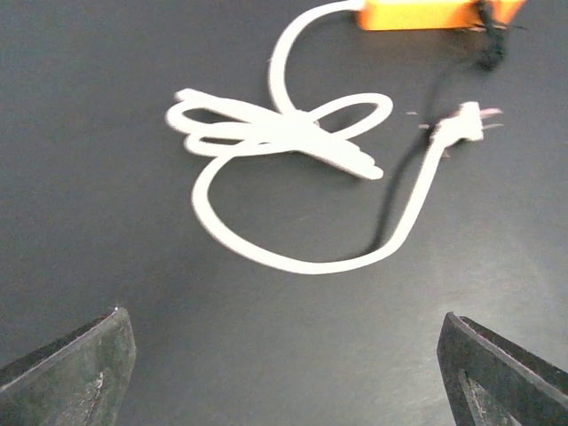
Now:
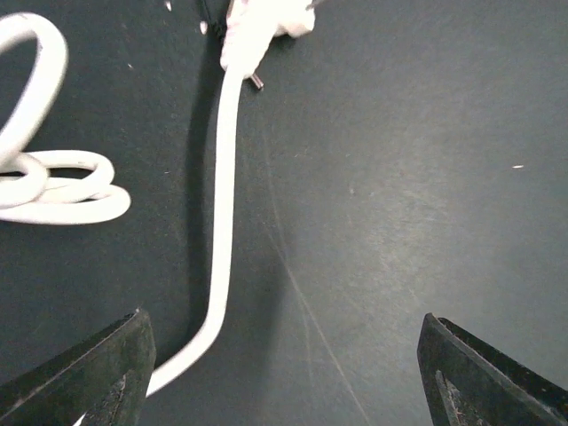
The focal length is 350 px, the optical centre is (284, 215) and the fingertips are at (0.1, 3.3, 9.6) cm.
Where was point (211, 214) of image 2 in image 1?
[397, 203]
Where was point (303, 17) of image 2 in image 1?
[478, 133]
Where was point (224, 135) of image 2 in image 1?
[426, 170]
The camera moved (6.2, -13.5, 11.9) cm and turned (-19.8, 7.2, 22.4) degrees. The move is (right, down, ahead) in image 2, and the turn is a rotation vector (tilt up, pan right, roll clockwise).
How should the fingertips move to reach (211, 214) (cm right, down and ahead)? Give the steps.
In image 1: (397, 203)
Lens distortion: small
Corrected for the turn = (397, 203) rotated by (19.8, -7.2, -22.4) degrees = (321, 43)
Parallax in y = 43 − 214 = -171 px
Pixels from centre = 43 − 215 = -172 px
Depth = (focal length × move down − pixels from centre × move ahead) ÷ parallax = (350 × (-13.5) − (-172) × 11.9) ÷ (-171) = (-4725 − (-2046.8)) ÷ (-171) = -2678.2 ÷ (-171) = 15.7 cm
Right of the camera = (x − centre x) × depth ÷ focal length = (211 − 284) × 15.7 ÷ 350 = -3.3 cm
Down from the camera = (y − centre y) × depth ÷ focal length = (214 − 215) × 15.7 ÷ 350 = 0.0 cm
From the fingertips = (right, down, depth) − fingertips = (-3.3, 0.0, 15.7) − (0.1, 3.3, 9.6) = (-3.4, -3.3, 6.1) cm
If I closed now, would that point be between the fingertips? no
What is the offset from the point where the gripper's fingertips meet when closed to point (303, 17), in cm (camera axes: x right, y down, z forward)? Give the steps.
In image 1: (478, 133)
Lens distortion: small
Corrected for the turn = (478, 133) rotated by (19.8, -7.2, -22.4) degrees = (380, -74)
Parallax in y = -74 − 17 = -91 px
Pixels from centre = -74 − 215 = -289 px
Depth = (focal length × move down − pixels from centre × move ahead) ÷ parallax = (350 × (-13.5) − (-289) × 11.9) ÷ (-91) = (-4725 − (-3439.1)) ÷ (-91) = -1285.9 ÷ (-91) = 14.1 cm
Right of the camera = (x − centre x) × depth ÷ focal length = (303 − 284) × 14.1 ÷ 350 = 0.8 cm
Down from the camera = (y − centre y) × depth ÷ focal length = (17 − 215) × 14.1 ÷ 350 = -8.0 cm
From the fingertips = (right, down, depth) − fingertips = (0.8, -8.0, 14.1) − (0.1, 3.3, 9.6) = (0.7, -11.3, 4.5) cm
If I closed now, would that point be between the fingertips? no
